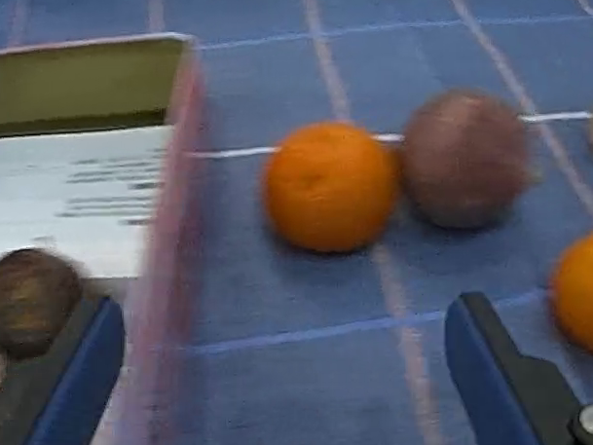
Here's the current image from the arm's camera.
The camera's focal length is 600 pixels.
Input: Were this image turned on its side counterclockwise, would the dark fruit at [463, 141] be shown below or above the orange at [328, 185]?
Output: Above.
Input: For an observer opposite the camera and looking at it, does the dark fruit at [463, 141] appear to the right of the orange at [328, 185]?
Output: No.
